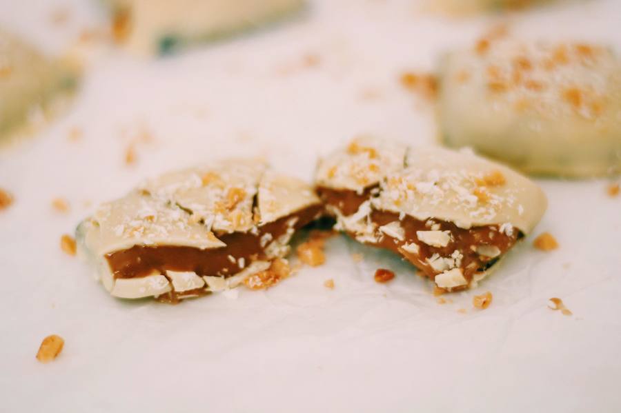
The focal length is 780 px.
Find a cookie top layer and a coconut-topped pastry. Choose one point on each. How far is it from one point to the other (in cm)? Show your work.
Cookie top layer: at (196, 207), depth ≈ 12.7 cm
Coconut-topped pastry: at (196, 229), depth ≈ 12.4 cm
Offset in the image plane ≈ 0.4 cm
Depth offset = 12.7 − 12.4 = 0.3 cm
Straight-line distance = √(offset in the image plane² + depth offset²) = √(0.4² + 0.3²) = 0.5 cm
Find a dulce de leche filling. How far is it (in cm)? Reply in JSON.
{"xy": [209, 257], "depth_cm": 12.4}
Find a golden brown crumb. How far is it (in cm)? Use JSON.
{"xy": [269, 275], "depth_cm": 12.8}
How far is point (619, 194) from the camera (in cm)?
14.0
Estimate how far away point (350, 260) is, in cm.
13.2
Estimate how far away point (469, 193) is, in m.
0.124
